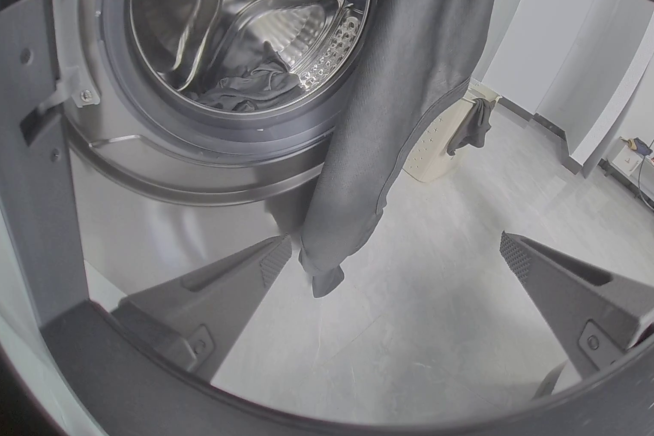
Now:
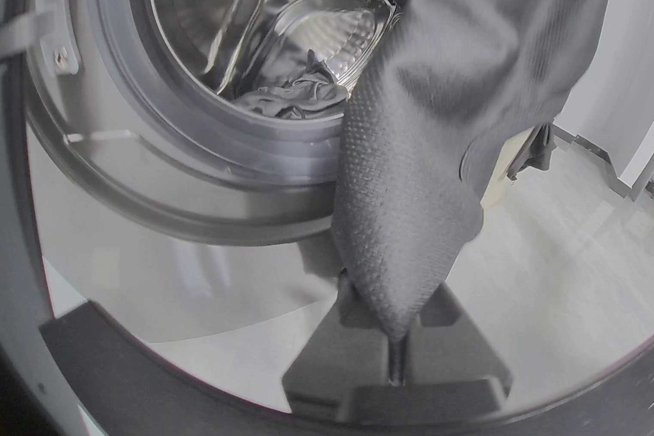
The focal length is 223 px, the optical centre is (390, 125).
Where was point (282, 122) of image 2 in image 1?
[239, 115]
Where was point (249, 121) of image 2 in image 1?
[213, 117]
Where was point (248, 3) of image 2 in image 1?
[208, 6]
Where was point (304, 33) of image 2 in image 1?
[262, 25]
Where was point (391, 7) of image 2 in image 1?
[340, 1]
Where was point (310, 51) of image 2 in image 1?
[266, 43]
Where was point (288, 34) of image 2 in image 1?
[247, 27]
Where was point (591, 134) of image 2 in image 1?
[549, 113]
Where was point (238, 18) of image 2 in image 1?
[200, 19]
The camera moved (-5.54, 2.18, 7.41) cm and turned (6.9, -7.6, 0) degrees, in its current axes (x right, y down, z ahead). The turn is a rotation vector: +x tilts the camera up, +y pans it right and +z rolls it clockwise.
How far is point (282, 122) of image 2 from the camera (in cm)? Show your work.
In image 1: (239, 115)
Lens distortion: too large to triangulate
Estimated depth ≈ 21.4 cm
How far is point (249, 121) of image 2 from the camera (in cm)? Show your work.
In image 1: (213, 117)
Lens distortion: too large to triangulate
Estimated depth ≈ 18.2 cm
